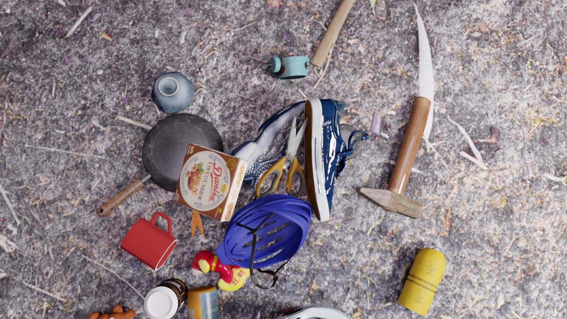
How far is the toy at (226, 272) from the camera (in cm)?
96.1
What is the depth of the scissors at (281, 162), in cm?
93.9
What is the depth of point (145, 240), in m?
0.914
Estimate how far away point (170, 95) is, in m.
0.981
